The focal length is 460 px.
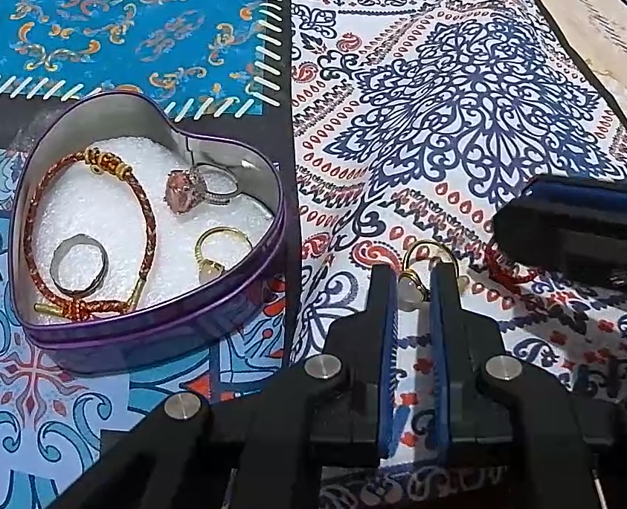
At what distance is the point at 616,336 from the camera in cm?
11.2

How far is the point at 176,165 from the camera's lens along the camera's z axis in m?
0.161

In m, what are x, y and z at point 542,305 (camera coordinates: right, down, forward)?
(0.067, 0.017, 0.125)

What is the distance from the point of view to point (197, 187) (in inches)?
6.05

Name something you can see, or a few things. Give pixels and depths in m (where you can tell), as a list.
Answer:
- bed [489, 70]: 0.177 m
- braided bracelet [43, 189]

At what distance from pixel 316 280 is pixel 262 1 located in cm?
18.4

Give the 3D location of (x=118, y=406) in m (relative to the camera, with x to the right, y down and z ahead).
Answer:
(-0.065, 0.051, 0.135)

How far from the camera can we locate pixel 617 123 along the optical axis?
0.173m

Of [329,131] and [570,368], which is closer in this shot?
[570,368]

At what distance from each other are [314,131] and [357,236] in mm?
82

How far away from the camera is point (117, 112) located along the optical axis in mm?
163

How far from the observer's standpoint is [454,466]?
2.82 inches

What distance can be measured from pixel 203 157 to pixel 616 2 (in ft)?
1.340

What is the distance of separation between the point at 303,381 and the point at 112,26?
23.6 centimetres

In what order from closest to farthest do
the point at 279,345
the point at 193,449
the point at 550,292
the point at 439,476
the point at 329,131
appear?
the point at 193,449 < the point at 439,476 < the point at 550,292 < the point at 279,345 < the point at 329,131

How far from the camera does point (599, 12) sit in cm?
29.5

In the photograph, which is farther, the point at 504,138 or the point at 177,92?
the point at 177,92

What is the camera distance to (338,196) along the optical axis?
0.181m
